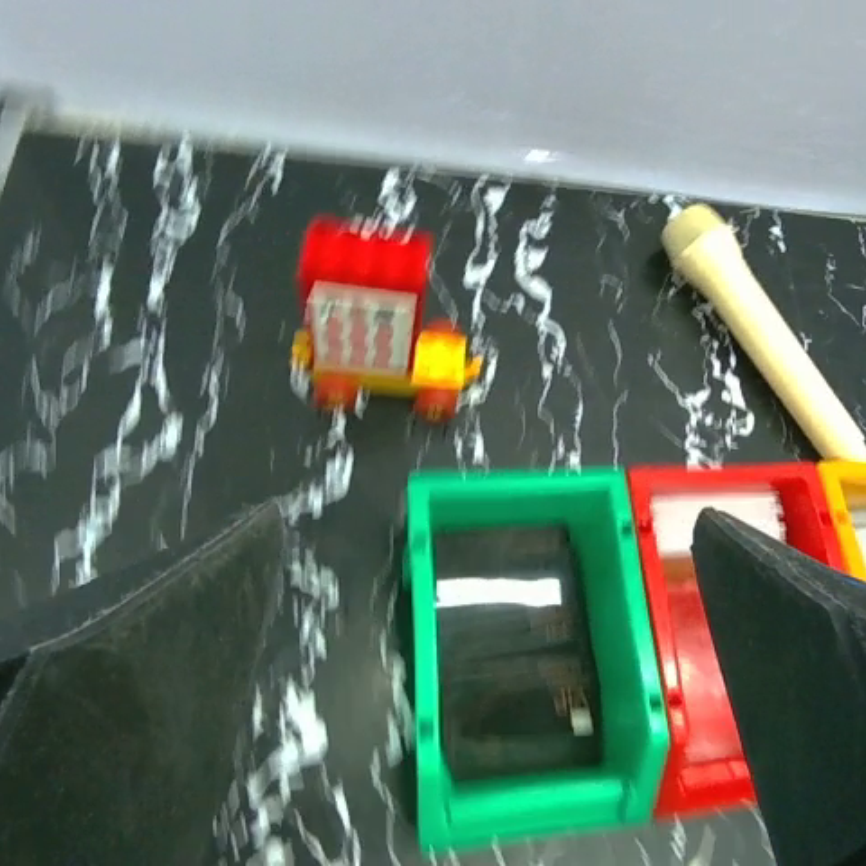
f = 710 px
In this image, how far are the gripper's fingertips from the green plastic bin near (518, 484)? Straight-line range from the fingertips to the green plastic bin near (518, 484): 235 mm.
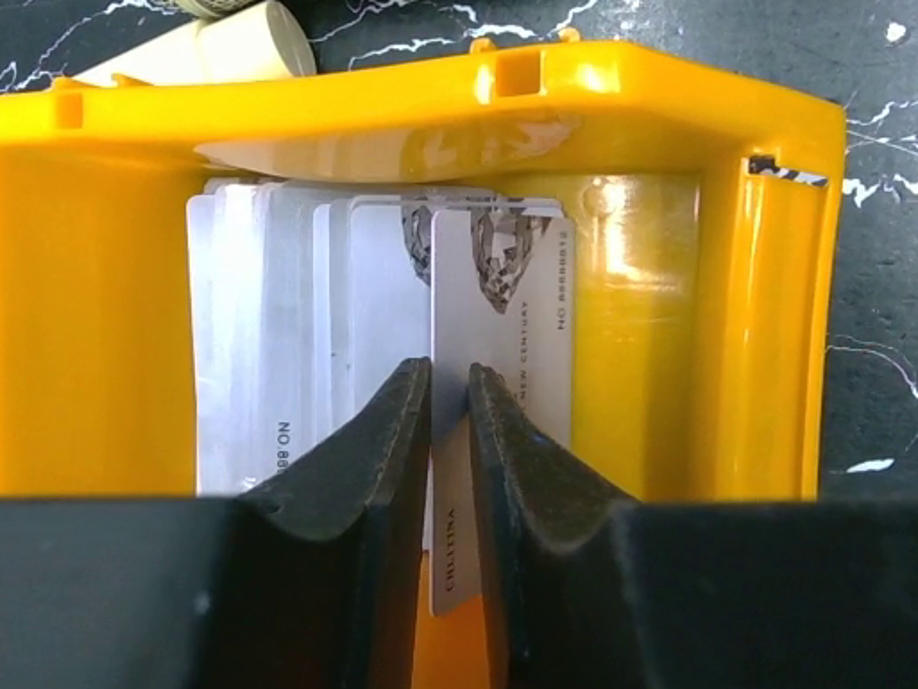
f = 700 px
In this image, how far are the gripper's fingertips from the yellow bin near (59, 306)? Straight-line range from the fingertips to the yellow bin near (59, 306): 92 mm.
